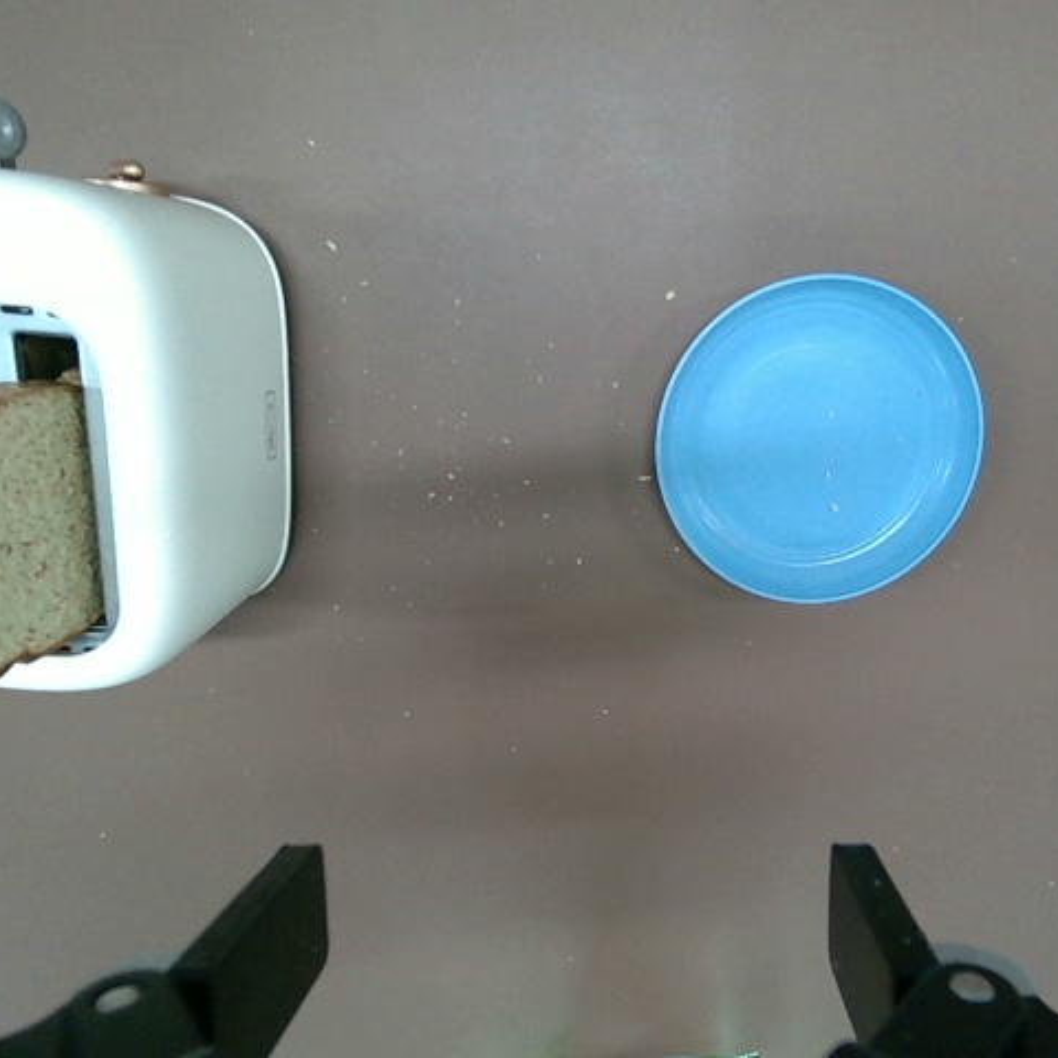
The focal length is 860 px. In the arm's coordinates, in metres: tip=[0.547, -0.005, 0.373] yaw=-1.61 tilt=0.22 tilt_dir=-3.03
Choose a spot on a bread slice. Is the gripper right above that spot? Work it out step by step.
Bread slice: at (14, 589)
Spot straight below the gripper: (595, 452)
Gap right in the picture ~ -0.229 m
Gap up in the picture ~ -0.006 m
Picture right, in the arm's axes = (cos(yaw), sin(yaw)) = (cos(-1.61), sin(-1.61)) = (-0.039, -0.999)
Picture up, in the arm's axes = (-sin(yaw), cos(yaw)) = (0.999, -0.039)
Move = gap right * picture right + gap up * picture up = -0.229 * (-0.039, -0.999) + (-0.006) * (0.999, -0.039) = (0.003, 0.229) m
New position = tip + move = (0.547, -0.005) + (0.003, 0.229) = (0.550, 0.224) m
Length of the move = sqrt(0.003**2 + 0.229**2) = 0.229 m
Lined up (within 0.02 m)? 0.229 >= 0.02, so no
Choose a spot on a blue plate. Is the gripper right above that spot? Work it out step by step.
Blue plate: at (821, 424)
Spot straight below the gripper: (595, 452)
Gap right in the picture ~ 0.139 m
Gap up in the picture ~ 0.014 m
Picture right, in the arm's axes = (cos(yaw), sin(yaw)) = (cos(-1.61), sin(-1.61)) = (-0.039, -0.999)
Picture up, in the arm's axes = (-sin(yaw), cos(yaw)) = (0.999, -0.039)
Move = gap right * picture right + gap up * picture up = 0.139 * (-0.039, -0.999) + 0.014 * (0.999, -0.039) = (0.009, -0.139) m
New position = tip + move = (0.547, -0.005) + (0.009, -0.139) = (0.556, -0.144) m
Length of the move = sqrt(0.009**2 + (-0.139)**2) = 0.139 m
Lined up (within 0.02 m)? 0.139 >= 0.02, so no
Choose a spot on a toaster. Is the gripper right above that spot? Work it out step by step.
Toaster: at (135, 285)
Spot straight below the gripper: (595, 452)
Gap right in the picture ~ -0.181 m
Gap up in the picture ~ 0.108 m
Picture right, in the arm's axes = (cos(yaw), sin(yaw)) = (cos(-1.61), sin(-1.61)) = (-0.039, -0.999)
Picture up, in the arm's axes = (-sin(yaw), cos(yaw)) = (0.999, -0.039)
Move = gap right * picture right + gap up * picture up = -0.181 * (-0.039, -0.999) + 0.108 * (0.999, -0.039) = (0.115, 0.177) m
New position = tip + move = (0.547, -0.005) + (0.115, 0.177) = (0.662, 0.172) m
Length of the move = sqrt(0.115**2 + 0.177**2) = 0.211 m
Lined up (within 0.02 m)? 0.211 >= 0.02, so no
